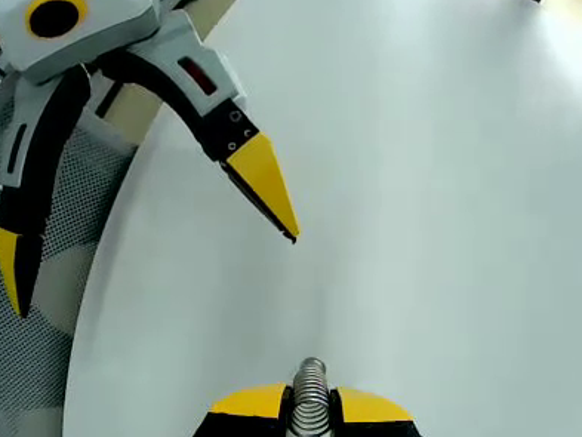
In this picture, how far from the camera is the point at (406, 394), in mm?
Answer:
177
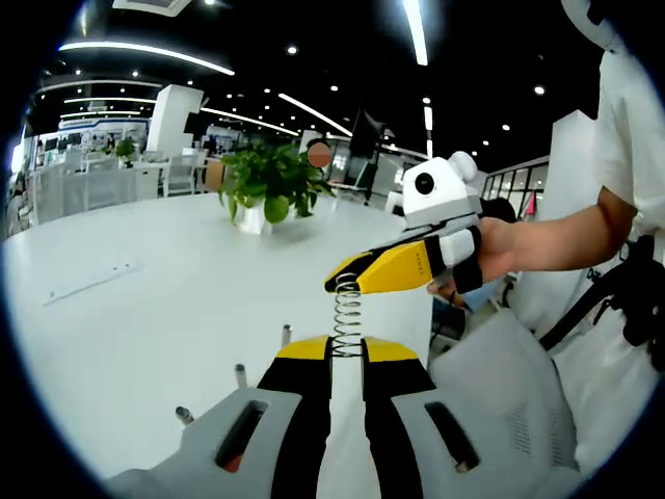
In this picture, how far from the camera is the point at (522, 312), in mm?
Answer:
1879
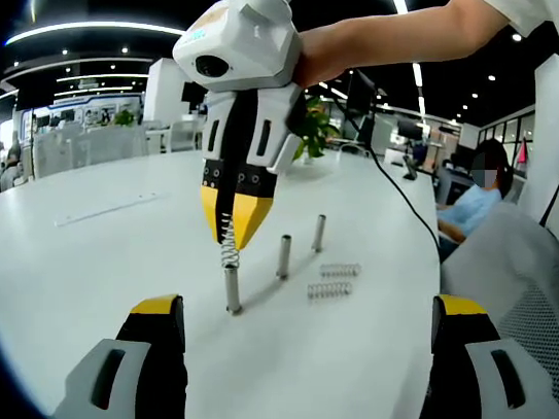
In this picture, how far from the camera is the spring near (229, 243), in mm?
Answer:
174
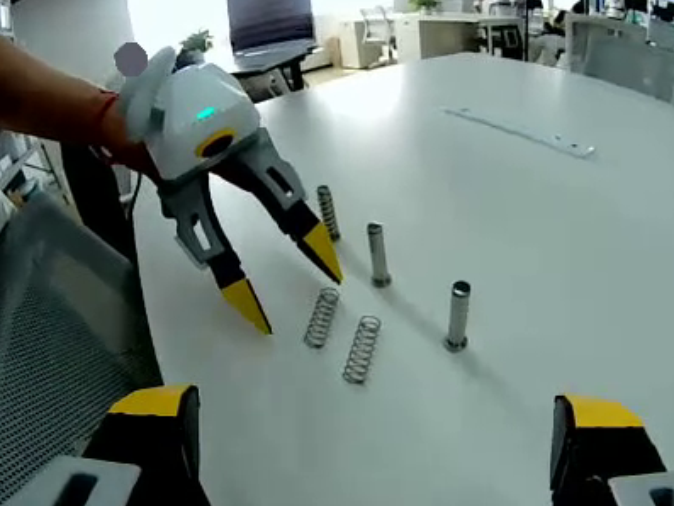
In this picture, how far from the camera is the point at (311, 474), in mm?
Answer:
189
